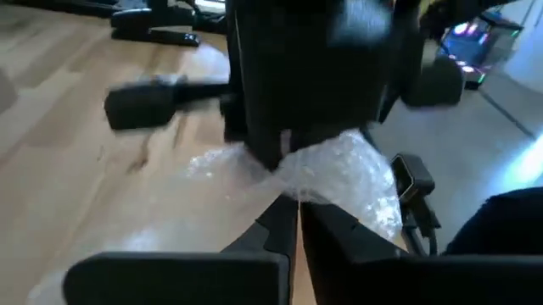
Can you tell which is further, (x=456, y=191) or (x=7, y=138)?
(x=456, y=191)

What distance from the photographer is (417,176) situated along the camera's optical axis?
0.281 metres

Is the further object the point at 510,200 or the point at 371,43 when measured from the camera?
the point at 510,200

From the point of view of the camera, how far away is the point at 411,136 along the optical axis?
172.4cm

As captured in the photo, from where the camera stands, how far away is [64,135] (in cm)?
31.4

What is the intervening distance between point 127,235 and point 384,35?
0.250 meters

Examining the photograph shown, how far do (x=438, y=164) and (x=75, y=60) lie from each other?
169.0 centimetres

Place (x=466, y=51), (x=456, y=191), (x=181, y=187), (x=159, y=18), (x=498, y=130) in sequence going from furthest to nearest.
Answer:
(x=466, y=51), (x=498, y=130), (x=456, y=191), (x=159, y=18), (x=181, y=187)

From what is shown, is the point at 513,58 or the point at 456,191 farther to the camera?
the point at 513,58

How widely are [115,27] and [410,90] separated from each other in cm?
54.9

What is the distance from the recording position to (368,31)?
80mm

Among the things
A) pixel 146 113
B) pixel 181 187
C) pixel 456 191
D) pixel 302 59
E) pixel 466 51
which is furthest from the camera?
pixel 466 51

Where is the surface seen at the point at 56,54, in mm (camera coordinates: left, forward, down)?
(352, 440, -163)

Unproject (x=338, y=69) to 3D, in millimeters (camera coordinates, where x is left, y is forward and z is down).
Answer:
(-20, 84, -26)

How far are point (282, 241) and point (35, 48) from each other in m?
0.576

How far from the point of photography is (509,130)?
196.0cm

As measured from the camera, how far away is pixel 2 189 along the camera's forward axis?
253 millimetres

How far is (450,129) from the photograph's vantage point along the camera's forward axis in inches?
72.95

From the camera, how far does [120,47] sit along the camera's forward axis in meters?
0.493

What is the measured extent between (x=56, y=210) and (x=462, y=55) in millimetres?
3030

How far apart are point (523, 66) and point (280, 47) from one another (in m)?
3.384

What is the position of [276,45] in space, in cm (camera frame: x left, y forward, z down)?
(-0.1, 7.9, -3.2)

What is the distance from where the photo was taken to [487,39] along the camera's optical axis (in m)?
2.217
